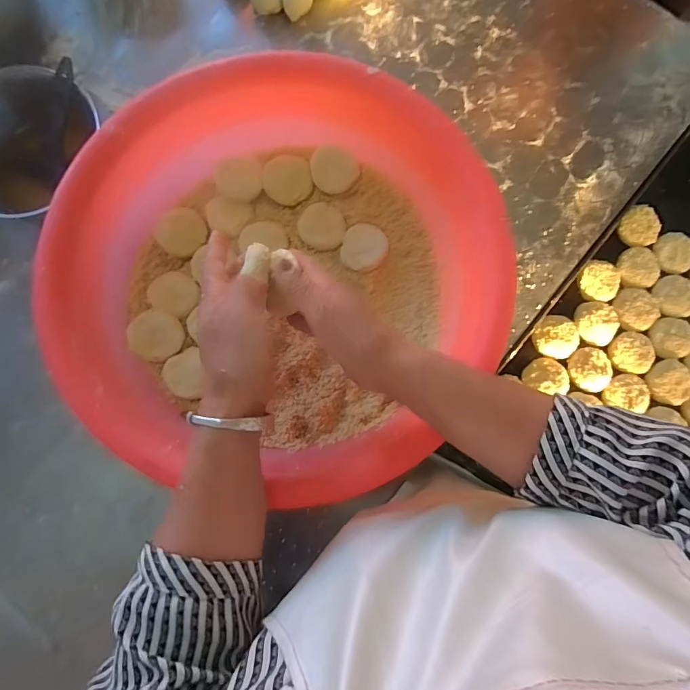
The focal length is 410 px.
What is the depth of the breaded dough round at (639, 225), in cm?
58.8
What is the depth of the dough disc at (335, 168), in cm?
50.7
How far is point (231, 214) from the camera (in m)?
0.49
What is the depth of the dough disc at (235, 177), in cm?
50.6
